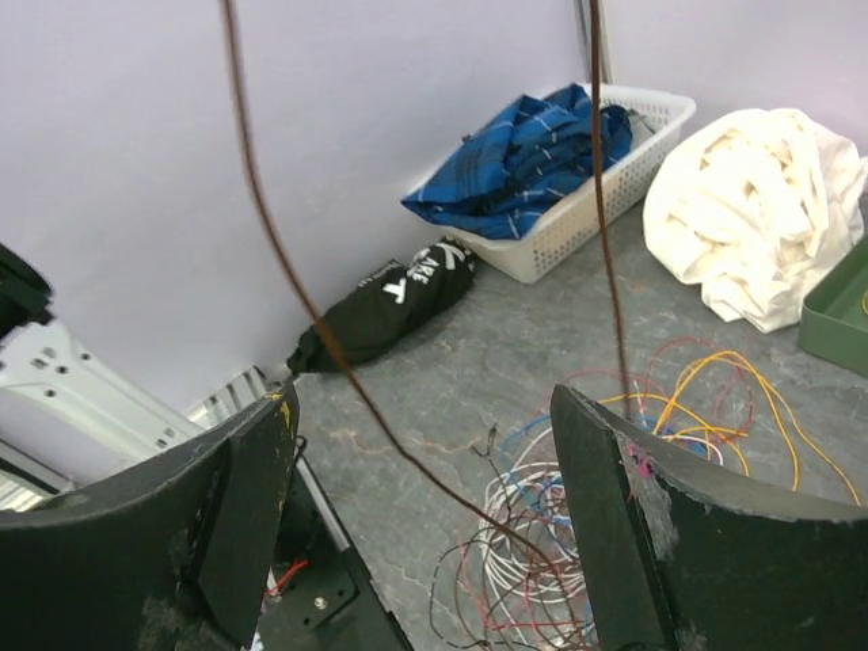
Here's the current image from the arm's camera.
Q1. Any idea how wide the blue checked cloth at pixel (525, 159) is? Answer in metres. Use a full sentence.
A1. Width-wise, the blue checked cloth at pixel (525, 159) comes in at 0.126 m.

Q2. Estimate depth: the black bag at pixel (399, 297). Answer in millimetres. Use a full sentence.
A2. Seen from the camera, the black bag at pixel (399, 297) lies at a depth of 700 mm.

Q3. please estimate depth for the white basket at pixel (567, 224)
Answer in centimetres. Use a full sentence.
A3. In this image, the depth of the white basket at pixel (567, 224) is roughly 65.9 cm.

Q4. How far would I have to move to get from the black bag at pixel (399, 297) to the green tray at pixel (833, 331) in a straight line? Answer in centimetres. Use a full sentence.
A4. The distance of the black bag at pixel (399, 297) from the green tray at pixel (833, 331) is about 46.5 cm.

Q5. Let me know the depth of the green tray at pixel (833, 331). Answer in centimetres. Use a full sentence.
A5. In this image, the depth of the green tray at pixel (833, 331) is roughly 46.5 cm.

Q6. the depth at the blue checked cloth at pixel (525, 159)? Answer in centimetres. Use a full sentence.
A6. The depth of the blue checked cloth at pixel (525, 159) is 60.9 cm.

